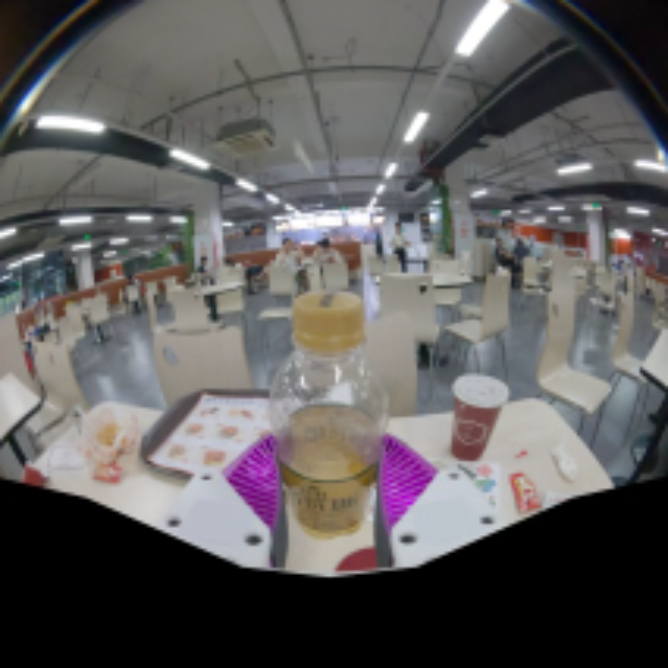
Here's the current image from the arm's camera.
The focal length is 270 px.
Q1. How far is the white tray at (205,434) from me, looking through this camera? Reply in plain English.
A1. It's about 1.5 feet away.

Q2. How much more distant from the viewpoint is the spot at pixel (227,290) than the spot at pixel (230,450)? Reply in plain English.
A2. About 6.9 feet.

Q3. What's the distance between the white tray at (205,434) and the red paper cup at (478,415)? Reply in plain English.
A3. Roughly 1.6 feet.

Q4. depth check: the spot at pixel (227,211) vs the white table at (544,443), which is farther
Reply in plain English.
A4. It would be the spot at pixel (227,211).

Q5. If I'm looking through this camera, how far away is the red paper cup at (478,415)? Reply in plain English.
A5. Roughly 1.1 feet from the viewpoint.

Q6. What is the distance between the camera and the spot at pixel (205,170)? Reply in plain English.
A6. About 14.5 feet.

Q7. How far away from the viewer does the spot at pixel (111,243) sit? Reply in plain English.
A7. Approximately 19.1 feet.

